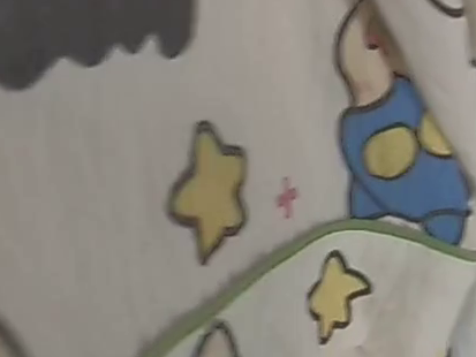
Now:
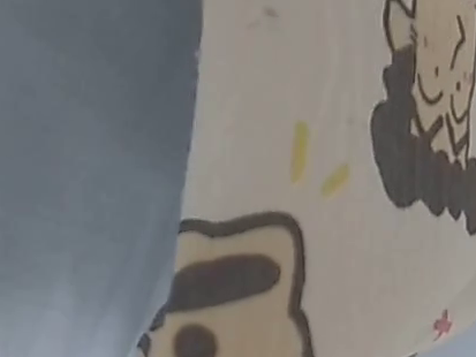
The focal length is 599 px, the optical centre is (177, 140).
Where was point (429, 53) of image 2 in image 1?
moved
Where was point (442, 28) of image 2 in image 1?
moved
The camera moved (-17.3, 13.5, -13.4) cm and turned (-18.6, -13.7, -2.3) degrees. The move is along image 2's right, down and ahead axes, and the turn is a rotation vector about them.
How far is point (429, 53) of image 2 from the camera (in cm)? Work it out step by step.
In image 1: it moved, so can't triangulate
Depth by eye ≈ 10.1 cm
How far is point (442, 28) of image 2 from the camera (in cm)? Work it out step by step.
In image 1: it moved, so can't triangulate
Depth by eye ≈ 10.5 cm
